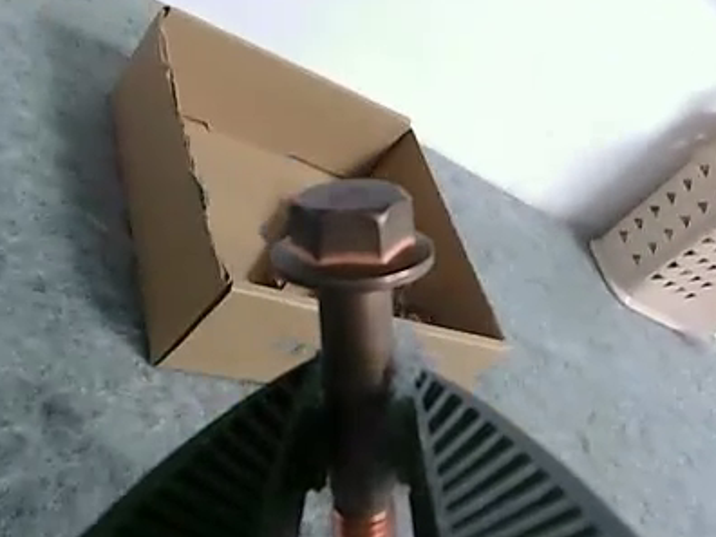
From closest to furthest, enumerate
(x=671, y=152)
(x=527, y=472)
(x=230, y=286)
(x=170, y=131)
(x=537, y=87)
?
(x=527, y=472)
(x=230, y=286)
(x=170, y=131)
(x=537, y=87)
(x=671, y=152)

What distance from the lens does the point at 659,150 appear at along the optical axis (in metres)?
0.66

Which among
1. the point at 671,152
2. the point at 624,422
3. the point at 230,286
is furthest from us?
the point at 671,152

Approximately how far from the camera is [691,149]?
665mm

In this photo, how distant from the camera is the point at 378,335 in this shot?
0.378ft

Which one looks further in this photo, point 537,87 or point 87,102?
point 537,87

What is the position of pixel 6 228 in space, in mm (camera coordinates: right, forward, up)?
(-120, 284, 14)

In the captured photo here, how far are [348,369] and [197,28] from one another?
276 mm

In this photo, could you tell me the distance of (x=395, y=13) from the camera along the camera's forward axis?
1.646 ft

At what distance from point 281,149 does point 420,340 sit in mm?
155

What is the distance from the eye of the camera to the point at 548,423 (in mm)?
450

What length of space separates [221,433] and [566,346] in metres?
0.45

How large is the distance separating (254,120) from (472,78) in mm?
205

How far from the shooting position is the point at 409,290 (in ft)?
1.36

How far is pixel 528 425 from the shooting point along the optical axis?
0.43 metres

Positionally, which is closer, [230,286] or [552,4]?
[230,286]

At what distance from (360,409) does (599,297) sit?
0.55m

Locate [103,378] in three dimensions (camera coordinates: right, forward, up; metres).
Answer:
(-0.083, 0.271, -0.036)

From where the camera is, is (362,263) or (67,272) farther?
(67,272)

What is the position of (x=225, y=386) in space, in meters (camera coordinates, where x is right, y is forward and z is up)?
(-0.049, 0.305, -0.044)

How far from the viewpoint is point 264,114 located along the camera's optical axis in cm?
40.6

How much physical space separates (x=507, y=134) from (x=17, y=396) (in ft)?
1.43

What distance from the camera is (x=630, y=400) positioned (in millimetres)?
547
